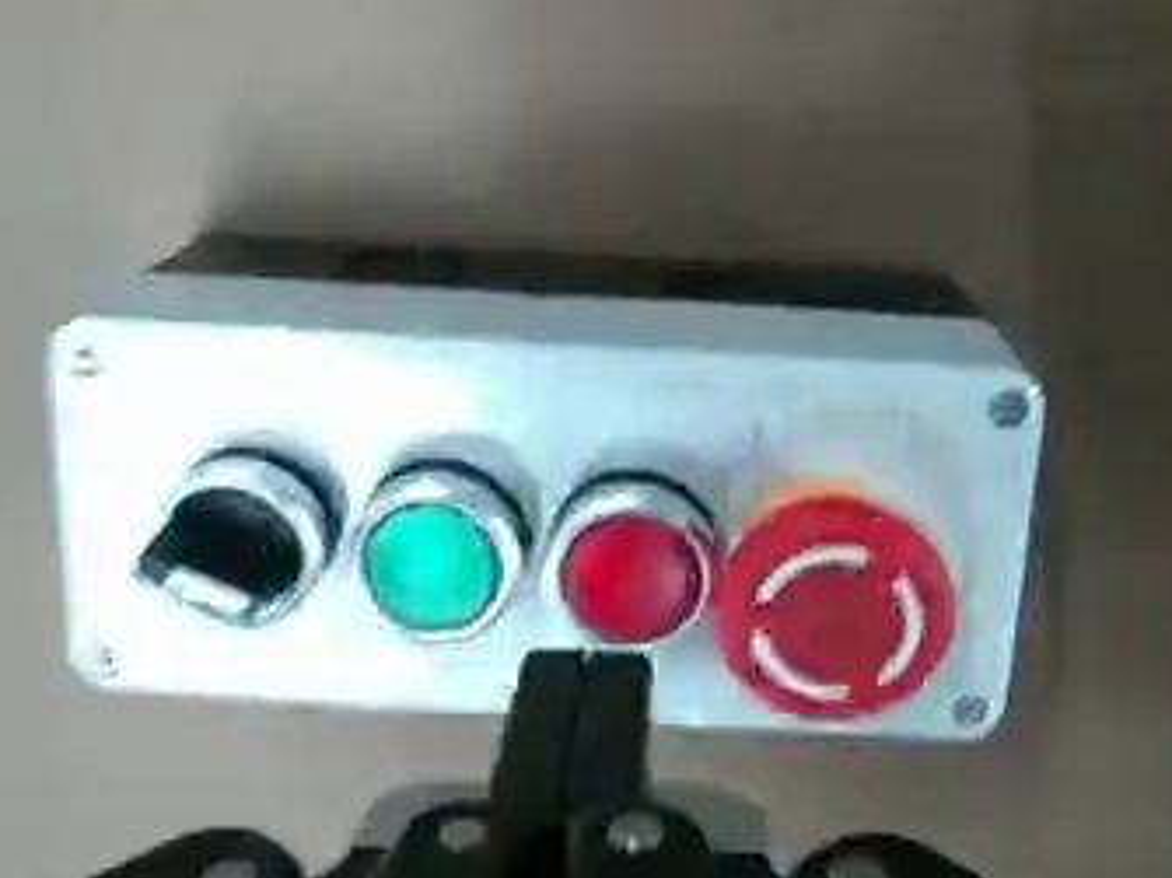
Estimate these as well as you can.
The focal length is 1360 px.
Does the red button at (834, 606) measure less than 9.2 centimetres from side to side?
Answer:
Yes.
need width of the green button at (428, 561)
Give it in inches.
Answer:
0.8 inches.
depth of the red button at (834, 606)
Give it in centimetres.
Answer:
21.5 centimetres.
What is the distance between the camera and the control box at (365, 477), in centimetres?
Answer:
23.3 centimetres.
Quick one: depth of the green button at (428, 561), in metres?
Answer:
0.224 metres.
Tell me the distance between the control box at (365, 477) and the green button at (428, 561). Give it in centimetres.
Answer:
1.9 centimetres.
